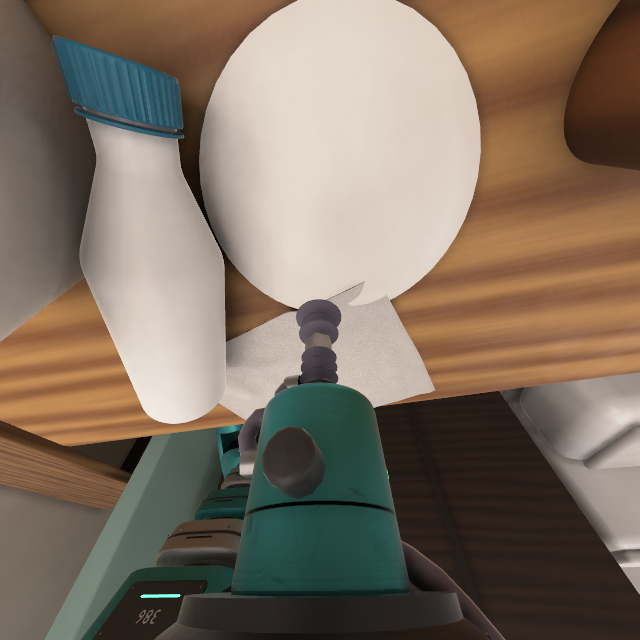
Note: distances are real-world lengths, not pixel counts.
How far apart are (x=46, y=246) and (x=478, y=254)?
275 mm

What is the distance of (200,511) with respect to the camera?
510mm

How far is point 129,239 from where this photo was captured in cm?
11.1

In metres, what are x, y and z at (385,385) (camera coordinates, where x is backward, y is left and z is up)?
(-0.303, -0.088, -0.088)

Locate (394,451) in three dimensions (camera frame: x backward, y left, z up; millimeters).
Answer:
(-1270, -418, -738)

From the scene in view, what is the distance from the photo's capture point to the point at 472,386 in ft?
1.01

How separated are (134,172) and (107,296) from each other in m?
0.07

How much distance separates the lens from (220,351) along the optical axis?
0.19 metres

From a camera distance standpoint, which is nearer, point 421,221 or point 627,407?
point 421,221

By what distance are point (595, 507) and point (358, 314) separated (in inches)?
83.81

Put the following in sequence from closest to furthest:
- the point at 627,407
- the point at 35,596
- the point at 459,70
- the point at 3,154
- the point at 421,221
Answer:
the point at 3,154 < the point at 459,70 < the point at 421,221 < the point at 627,407 < the point at 35,596

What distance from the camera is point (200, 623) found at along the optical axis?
0.04 meters

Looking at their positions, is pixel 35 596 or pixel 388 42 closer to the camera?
pixel 388 42

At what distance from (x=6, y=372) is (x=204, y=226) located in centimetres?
36.5

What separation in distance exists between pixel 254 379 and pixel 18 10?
29.0 cm

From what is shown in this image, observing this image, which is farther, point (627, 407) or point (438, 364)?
point (627, 407)

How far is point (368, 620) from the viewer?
0.03 m

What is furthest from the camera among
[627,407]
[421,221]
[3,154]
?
[627,407]

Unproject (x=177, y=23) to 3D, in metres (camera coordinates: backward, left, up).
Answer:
(-0.107, 0.068, 0.140)

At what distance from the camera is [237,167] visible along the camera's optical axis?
0.441ft

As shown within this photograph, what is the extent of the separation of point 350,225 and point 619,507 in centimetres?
225.5

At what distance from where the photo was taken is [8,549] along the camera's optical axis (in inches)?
45.15

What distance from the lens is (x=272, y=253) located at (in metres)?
0.17
